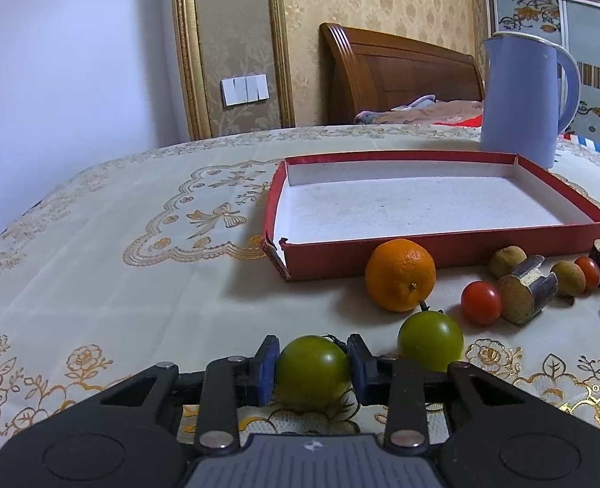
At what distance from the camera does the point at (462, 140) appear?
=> From where the picture was taken, the point at (462, 140) is about 57 cm away.
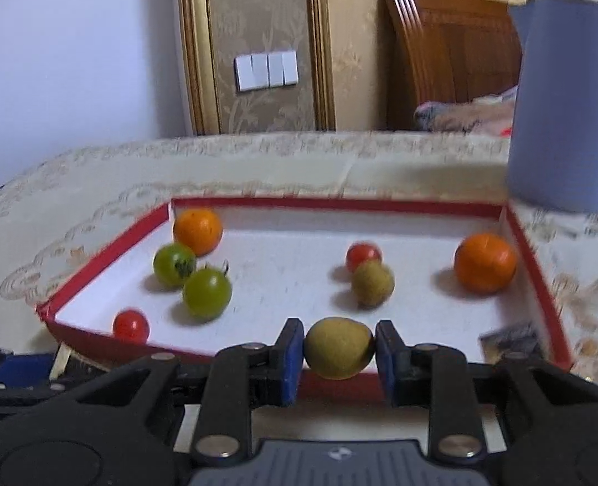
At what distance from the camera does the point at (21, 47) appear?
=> From where the picture was taken, the point at (21, 47) is about 76 cm away.
